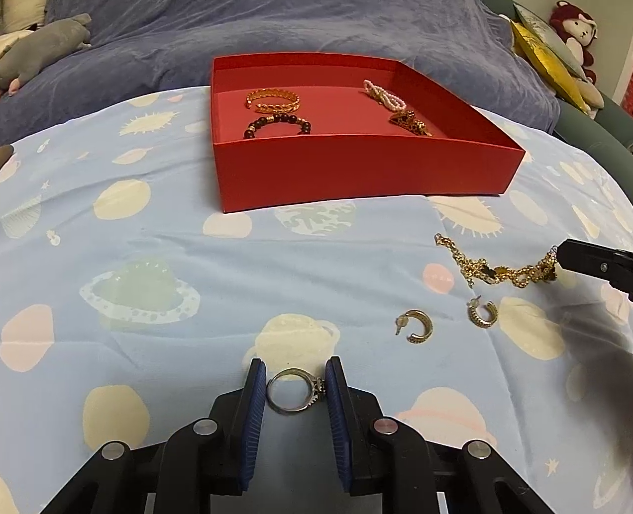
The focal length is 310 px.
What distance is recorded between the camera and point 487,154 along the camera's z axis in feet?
0.653

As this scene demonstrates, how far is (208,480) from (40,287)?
6.60 inches

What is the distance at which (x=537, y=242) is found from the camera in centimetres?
21.2

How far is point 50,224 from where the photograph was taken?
16.5cm

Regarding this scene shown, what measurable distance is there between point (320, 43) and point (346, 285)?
2.546 feet

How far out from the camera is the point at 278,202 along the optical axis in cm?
19.0

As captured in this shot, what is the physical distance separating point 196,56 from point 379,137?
27.95 inches

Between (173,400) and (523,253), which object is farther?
(523,253)

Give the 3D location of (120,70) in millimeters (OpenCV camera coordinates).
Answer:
(-491, -510, 574)

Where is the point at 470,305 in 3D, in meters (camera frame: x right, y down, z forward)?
(0.088, 0.026, 0.159)

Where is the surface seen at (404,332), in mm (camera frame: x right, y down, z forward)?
(43, 36, 144)

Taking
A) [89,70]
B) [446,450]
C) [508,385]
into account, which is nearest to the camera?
[446,450]

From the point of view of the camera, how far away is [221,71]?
30.6 centimetres

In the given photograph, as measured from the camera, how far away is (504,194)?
0.251 metres

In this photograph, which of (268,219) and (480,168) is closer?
(268,219)

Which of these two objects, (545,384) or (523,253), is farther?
(523,253)

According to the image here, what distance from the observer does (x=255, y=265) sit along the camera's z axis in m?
0.160

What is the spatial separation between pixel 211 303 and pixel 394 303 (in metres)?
0.092

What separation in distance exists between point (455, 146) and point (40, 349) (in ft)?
0.924

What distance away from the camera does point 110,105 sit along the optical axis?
2.007ft

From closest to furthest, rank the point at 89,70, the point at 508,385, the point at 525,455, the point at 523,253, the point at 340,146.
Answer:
the point at 525,455
the point at 508,385
the point at 340,146
the point at 523,253
the point at 89,70

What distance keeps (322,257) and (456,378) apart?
9.4cm

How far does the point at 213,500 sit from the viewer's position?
0.084 meters
